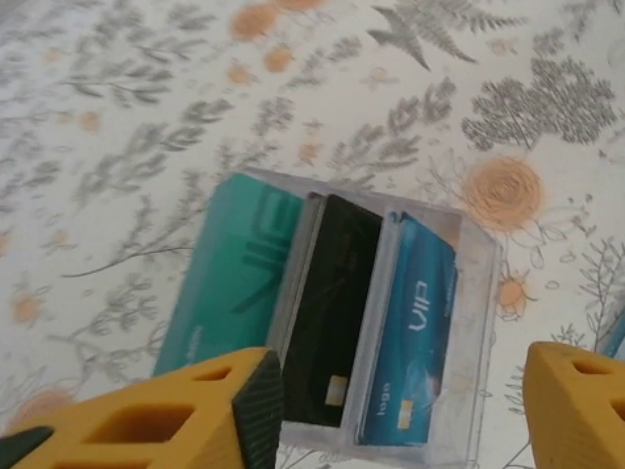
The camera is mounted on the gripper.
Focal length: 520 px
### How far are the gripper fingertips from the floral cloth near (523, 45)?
about 25.5 centimetres

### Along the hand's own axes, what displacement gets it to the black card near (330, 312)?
left 2.7 centimetres, then down 6.7 centimetres, then forward 9.5 centimetres

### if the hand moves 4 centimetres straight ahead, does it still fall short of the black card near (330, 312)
yes

